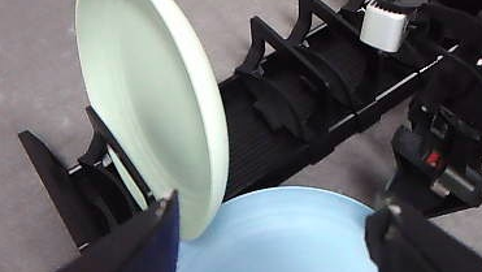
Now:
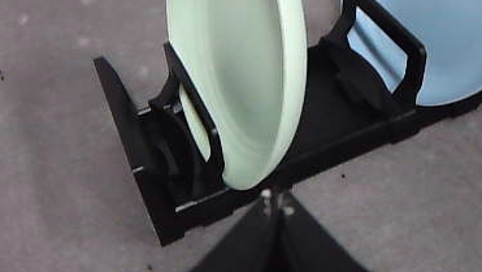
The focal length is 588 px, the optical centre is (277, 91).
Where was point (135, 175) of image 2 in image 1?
[82, 251]
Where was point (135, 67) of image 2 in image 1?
[57, 118]
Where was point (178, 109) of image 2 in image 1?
[108, 163]
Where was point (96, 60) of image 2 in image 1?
[21, 134]
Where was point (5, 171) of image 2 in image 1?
out of view
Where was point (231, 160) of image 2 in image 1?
hidden
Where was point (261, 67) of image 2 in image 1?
[184, 126]
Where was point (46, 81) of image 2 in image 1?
out of view
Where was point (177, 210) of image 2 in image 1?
hidden
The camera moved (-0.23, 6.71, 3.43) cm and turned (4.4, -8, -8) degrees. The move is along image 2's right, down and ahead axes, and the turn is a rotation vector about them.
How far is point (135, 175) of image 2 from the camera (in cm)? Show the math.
Same point in image 1: (82, 251)
Lens distortion: small
Corrected for the turn = (82, 251) rotated by (-4.4, 8, 8) degrees = (143, 270)
Shift in y = 270 - 175 = 95 px
Pixels from centre = 270 - 91 = 179 px
Depth = (focal length × move down - pixels from centre × move ahead) / shift = (588 × 6.71 - 179 × 3.43) / 95 = (3945.48 - 613.97) / 95 = 3331.51 / 95 = 35.1 cm
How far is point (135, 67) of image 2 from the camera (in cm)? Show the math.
Same point in image 1: (57, 118)
Lens distortion: small
Corrected for the turn = (57, 118) rotated by (-4.4, 8, 8) degrees = (141, 137)
Shift in y = 137 - 67 = 70 px
Pixels from centre = 137 - 91 = 46 px
Depth = (focal length × move down - pixels from centre × move ahead) / shift = (588 × 6.71 - 46 × 3.43) / 70 = (3945.48 - 157.78) / 70 = 3787.7 / 70 = 54.1 cm
